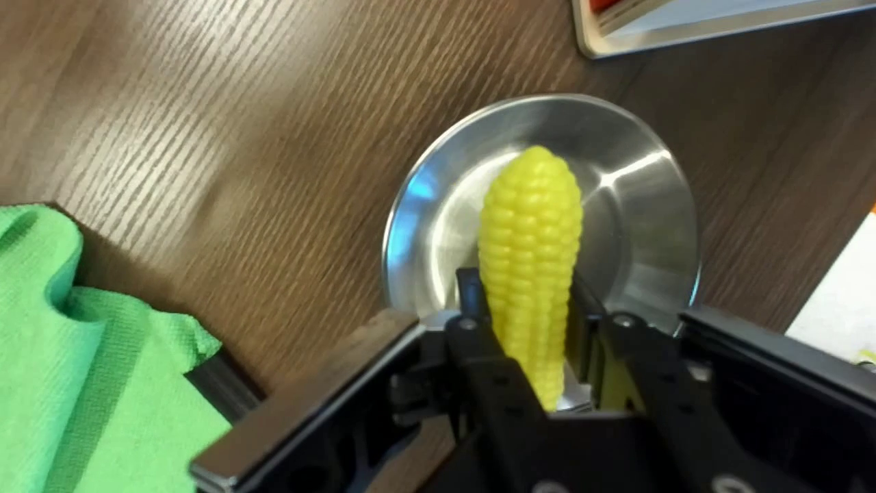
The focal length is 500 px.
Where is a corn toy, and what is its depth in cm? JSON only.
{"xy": [531, 226], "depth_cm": 14.8}
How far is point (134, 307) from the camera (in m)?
0.213
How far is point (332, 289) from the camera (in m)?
0.230
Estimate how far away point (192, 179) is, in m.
0.212
